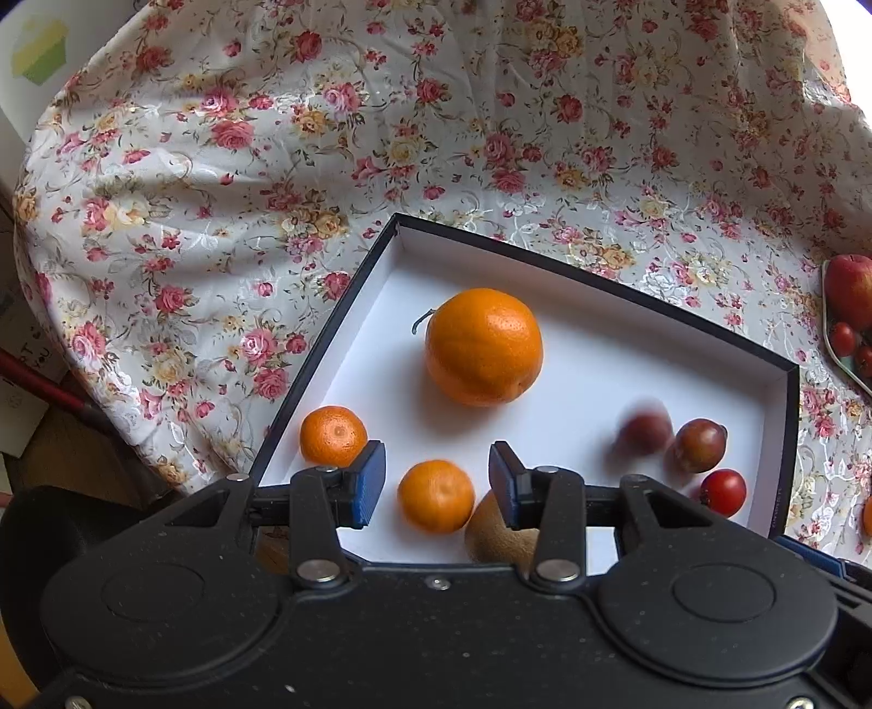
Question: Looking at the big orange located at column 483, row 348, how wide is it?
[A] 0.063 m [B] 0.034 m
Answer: [A]

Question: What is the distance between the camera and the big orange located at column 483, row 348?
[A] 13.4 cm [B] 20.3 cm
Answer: [B]

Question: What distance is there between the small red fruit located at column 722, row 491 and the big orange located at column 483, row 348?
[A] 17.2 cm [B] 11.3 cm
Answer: [A]

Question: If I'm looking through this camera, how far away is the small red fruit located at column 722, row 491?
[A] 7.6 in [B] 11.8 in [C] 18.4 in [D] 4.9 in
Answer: [A]

